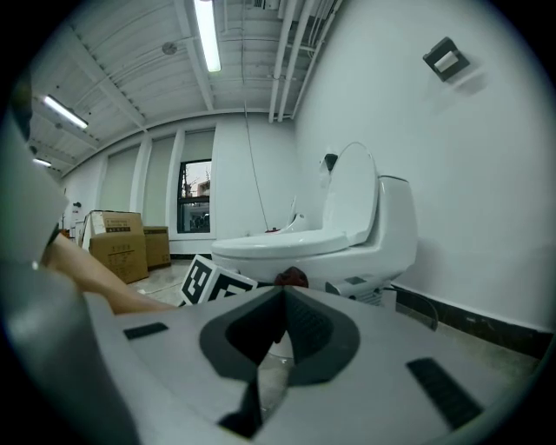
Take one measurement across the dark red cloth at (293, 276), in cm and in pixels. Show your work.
True size ~ 6.6 cm
Edge pixels: (277, 275), (307, 277)
Size in pixels = sqrt((307 - 277)**2 + (277 - 275)**2) = 30 px
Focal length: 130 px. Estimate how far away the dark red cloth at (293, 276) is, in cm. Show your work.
Depth = focal length * true size / size in pixels = 130 * 6.6 / 30 = 28.6 cm
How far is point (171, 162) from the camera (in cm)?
193.5
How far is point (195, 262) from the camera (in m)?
0.168
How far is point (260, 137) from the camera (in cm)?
223.5
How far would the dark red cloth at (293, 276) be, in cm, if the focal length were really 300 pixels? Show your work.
Depth = focal length * true size / size in pixels = 300 * 6.6 / 30 = 66.0 cm
